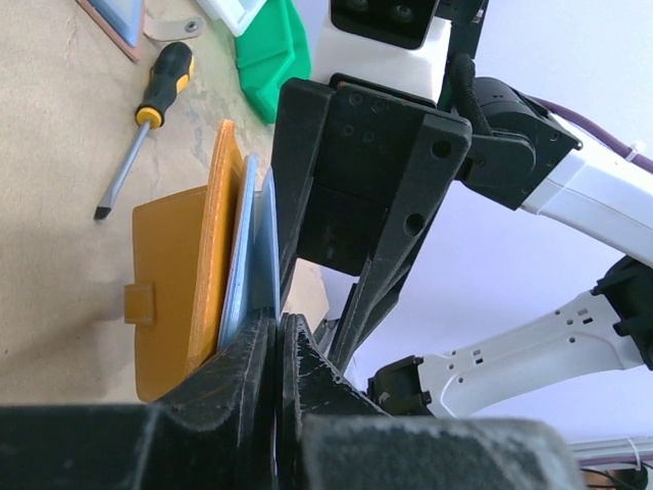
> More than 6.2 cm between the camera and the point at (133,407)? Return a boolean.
false
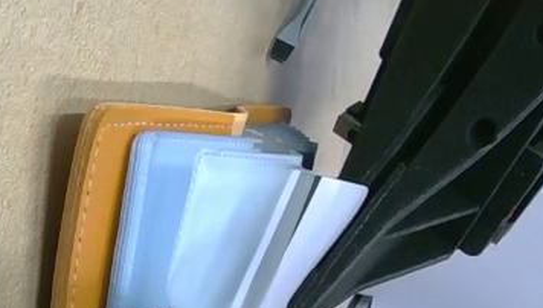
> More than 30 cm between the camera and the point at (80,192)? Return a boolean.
false
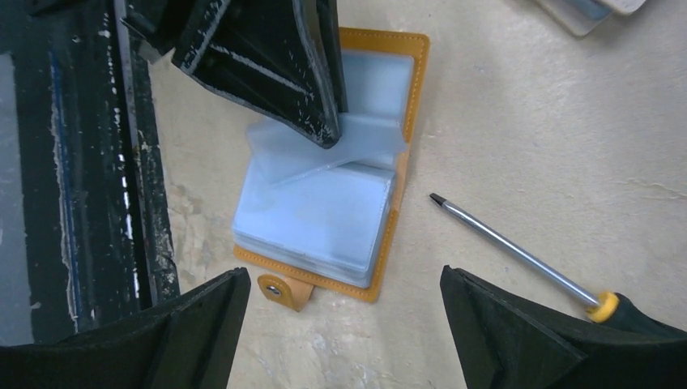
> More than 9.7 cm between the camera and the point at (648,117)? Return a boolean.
true
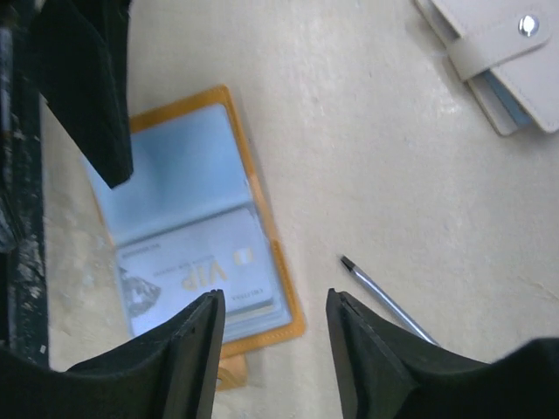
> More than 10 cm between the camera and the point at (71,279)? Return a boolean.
true
